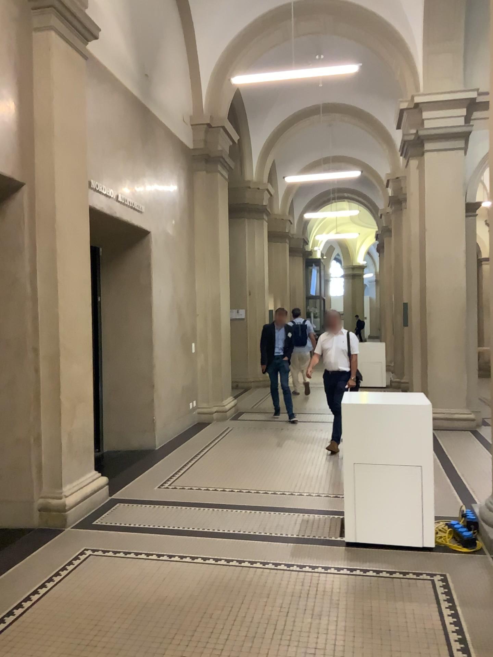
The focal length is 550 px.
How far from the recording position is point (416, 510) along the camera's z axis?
3723mm

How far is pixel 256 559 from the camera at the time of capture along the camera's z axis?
3615 mm

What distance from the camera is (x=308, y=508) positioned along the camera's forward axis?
4.53m

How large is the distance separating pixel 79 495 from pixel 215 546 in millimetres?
1472

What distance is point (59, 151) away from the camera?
14.4 ft

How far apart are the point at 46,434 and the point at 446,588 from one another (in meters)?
3.04

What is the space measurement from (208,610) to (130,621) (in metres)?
0.41

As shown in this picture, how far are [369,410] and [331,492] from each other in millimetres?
1359

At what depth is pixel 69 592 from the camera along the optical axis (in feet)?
10.5

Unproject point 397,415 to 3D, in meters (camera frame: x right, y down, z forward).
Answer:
(1.05, 0.65, 3.76)

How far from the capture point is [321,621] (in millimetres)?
2898

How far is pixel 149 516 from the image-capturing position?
4.41 meters

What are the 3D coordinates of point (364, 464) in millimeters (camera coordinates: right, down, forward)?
(831, 999, 3830)

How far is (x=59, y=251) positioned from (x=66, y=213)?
1.08ft

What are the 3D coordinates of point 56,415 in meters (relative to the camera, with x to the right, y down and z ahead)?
(-1.50, 0.75, 4.37)

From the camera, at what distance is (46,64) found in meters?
4.36

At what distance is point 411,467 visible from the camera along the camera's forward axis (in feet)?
12.3
